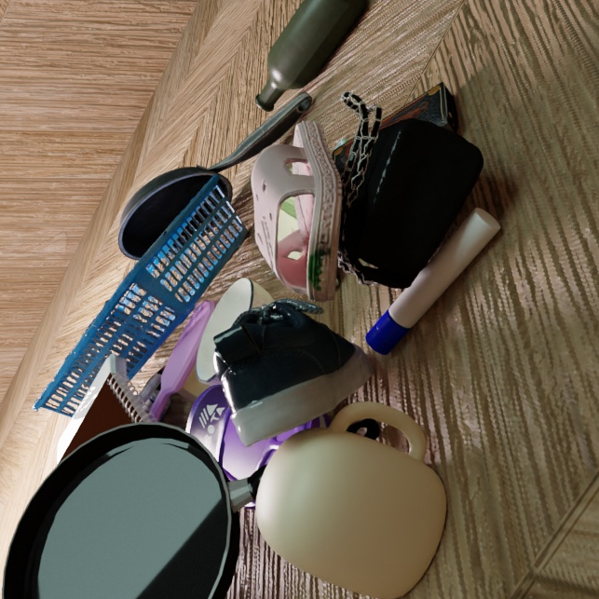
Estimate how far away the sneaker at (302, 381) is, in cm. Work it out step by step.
Edges: (231, 418), (368, 359)
Physical size parallel to the image plane: about 10.9 cm
Size in pixels = sqrt((368 - 231)^2 + (418 - 359)^2) = 149 px
Focal length: about 850 px
Distance = focal length * physical size / size in pixels = 850 * 10.9 / 149 = 62.2 cm
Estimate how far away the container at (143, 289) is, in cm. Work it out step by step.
Edges: (230, 189), (62, 415)
Physical size parallel to the image plane: about 39.3 cm
Size in pixels = sqrt((230 - 62)^2 + (415 - 189)^2) = 282 px
Distance = focal length * physical size / size in pixels = 850 * 39.3 / 282 = 118.5 cm
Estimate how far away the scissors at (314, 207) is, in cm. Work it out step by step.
Edges: (301, 123), (300, 291)
Physical size parallel to the image plane: about 19.0 cm
Size in pixels = sqrt((301 - 300)^2 + (291 - 123)^2) = 168 px
Distance = focal length * physical size / size in pixels = 850 * 19.0 / 168 = 96.1 cm
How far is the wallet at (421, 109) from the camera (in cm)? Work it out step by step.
Edges: (332, 148), (456, 107)
Physical size parallel to the image plane: about 11.7 cm
Size in pixels = sqrt((456 - 332)^2 + (148 - 107)^2) = 131 px
Distance = focal length * physical size / size in pixels = 850 * 11.7 / 131 = 75.9 cm
